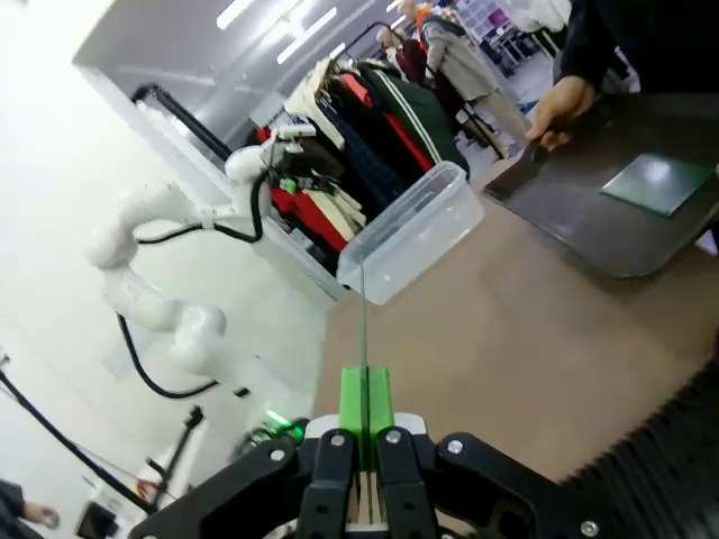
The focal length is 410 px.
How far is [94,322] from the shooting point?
6.925 feet

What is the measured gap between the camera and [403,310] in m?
0.730

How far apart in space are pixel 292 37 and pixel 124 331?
4.608 m

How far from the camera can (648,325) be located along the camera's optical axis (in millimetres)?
302

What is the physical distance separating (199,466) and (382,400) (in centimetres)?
125.7

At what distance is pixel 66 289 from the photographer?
2043 millimetres

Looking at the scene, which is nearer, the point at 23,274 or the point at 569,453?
the point at 569,453

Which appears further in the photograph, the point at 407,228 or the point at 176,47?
the point at 176,47

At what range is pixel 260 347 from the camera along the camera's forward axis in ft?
6.824

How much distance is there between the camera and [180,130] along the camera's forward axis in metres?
2.131

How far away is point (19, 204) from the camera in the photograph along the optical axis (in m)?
1.847

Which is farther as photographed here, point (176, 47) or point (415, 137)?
point (176, 47)

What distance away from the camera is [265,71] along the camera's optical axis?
4.728 meters

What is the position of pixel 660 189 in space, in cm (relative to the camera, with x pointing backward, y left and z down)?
(-32.2, -30.1, -9.0)

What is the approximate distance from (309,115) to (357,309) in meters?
1.290

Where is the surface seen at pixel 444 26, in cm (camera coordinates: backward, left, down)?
(-259.7, -63.1, -189.4)

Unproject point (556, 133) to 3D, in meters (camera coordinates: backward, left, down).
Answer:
(-0.541, -0.299, -0.221)

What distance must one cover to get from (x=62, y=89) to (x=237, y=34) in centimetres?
201.4

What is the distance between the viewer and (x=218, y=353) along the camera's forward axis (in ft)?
3.044

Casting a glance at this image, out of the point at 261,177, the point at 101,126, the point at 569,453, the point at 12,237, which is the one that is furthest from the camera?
the point at 12,237

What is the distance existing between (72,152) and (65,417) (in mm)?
1790

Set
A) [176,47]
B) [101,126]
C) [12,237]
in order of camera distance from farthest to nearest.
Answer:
[176,47] → [12,237] → [101,126]

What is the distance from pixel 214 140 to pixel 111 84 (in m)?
0.727
